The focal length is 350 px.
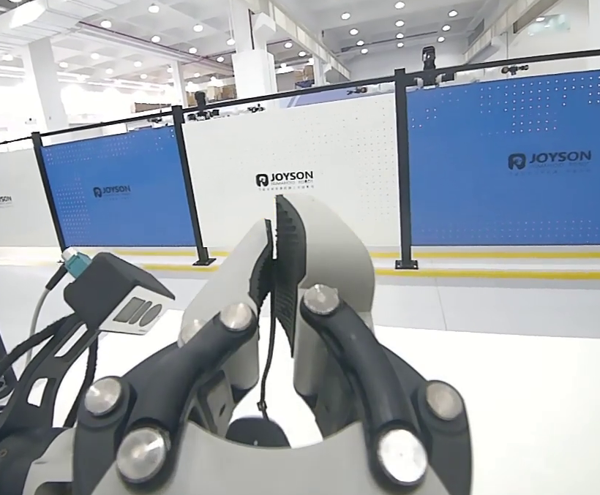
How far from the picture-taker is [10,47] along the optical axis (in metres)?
4.433

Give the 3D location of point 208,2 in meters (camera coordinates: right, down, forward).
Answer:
(-1.345, -3.425, 4.548)

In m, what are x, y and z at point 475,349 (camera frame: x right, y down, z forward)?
(0.244, 0.148, 0.532)

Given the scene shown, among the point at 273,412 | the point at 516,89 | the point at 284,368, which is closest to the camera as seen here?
the point at 273,412

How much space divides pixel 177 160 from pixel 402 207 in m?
1.655

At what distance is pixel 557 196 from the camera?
77.18 inches

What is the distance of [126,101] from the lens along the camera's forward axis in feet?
19.355

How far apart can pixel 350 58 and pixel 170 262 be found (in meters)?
5.822

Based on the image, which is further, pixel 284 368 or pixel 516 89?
pixel 516 89

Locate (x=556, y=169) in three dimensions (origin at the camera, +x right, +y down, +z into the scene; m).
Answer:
(1.378, -0.398, 1.910)

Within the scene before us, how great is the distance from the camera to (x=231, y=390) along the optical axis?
88 mm

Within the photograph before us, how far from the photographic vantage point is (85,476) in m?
0.064

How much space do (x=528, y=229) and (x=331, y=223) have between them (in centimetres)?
234.6

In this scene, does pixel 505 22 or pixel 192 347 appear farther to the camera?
pixel 505 22

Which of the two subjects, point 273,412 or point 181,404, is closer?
point 181,404

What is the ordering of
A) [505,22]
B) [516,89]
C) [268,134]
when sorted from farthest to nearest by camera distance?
[505,22], [268,134], [516,89]

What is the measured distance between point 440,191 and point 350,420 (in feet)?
7.241

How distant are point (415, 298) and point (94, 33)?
5.679 m

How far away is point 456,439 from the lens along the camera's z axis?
70 mm

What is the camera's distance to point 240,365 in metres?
0.086

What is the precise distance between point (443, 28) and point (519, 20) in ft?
4.332

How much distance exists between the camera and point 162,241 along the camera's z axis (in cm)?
287.4

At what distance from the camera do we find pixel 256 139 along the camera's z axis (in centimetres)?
233.0
